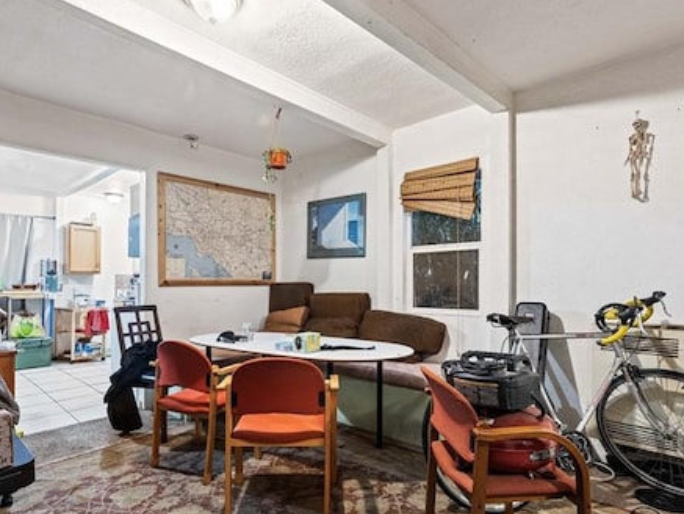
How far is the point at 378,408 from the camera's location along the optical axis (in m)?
3.05

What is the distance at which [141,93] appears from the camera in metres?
3.21

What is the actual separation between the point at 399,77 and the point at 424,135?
909 mm

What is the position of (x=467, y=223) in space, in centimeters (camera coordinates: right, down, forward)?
(106, -28, 365)

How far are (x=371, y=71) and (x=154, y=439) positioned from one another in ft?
9.49

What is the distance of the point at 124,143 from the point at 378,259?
8.59ft

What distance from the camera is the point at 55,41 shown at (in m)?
2.51

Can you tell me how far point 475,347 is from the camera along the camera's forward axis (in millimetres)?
3514

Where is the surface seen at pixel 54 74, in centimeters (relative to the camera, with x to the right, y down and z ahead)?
(-202, -127, 290)

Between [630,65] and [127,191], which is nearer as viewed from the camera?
[630,65]

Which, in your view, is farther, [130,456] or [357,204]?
[357,204]

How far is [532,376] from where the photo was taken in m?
1.73

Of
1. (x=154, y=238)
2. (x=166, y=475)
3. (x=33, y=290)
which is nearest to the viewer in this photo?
(x=166, y=475)

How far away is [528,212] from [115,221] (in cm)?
656

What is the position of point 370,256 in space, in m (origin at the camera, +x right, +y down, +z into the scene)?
(0.28, 0.01, 4.34)

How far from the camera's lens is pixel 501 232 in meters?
3.34

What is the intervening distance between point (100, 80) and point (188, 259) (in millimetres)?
1799

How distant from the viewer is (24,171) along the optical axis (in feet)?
17.6

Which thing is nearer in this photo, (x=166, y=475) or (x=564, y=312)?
(x=166, y=475)

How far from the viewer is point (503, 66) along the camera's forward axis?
300cm

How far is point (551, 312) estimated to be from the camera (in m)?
3.10

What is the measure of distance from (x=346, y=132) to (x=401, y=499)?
9.40ft

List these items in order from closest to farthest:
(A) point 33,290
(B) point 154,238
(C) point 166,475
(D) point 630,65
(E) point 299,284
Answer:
1. (C) point 166,475
2. (D) point 630,65
3. (B) point 154,238
4. (E) point 299,284
5. (A) point 33,290
